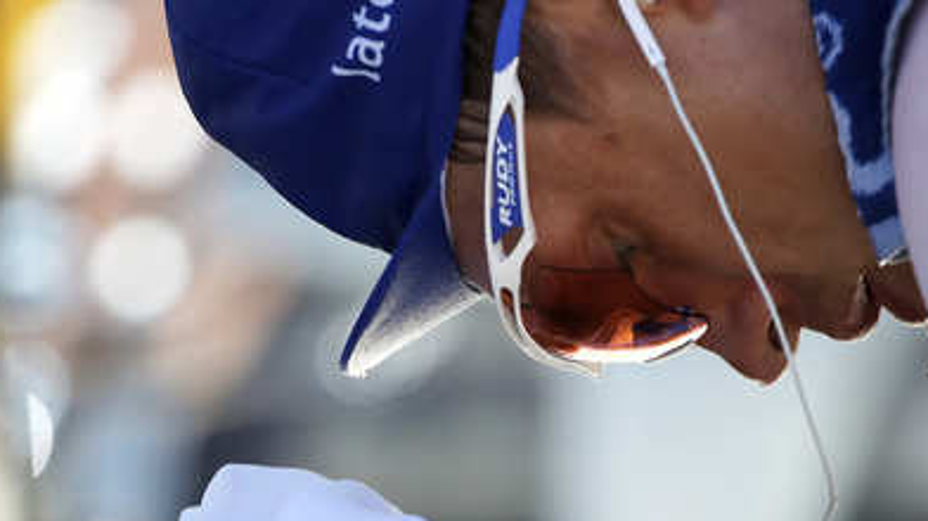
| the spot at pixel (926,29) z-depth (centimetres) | 82 |
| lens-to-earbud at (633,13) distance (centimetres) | 89 |
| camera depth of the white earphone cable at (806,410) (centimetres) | 91 |
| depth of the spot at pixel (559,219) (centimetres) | 96 |
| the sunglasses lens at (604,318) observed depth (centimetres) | 102 |
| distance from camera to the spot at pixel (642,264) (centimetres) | 99 |
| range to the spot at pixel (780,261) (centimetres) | 97 |
